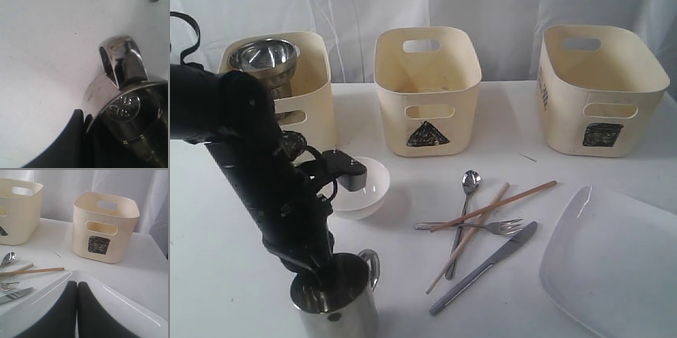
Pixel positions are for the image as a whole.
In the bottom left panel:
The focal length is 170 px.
Q: How far are you from the large white plate near [123, 303]? Measure from the fingertips. Use m.
A: 0.26 m
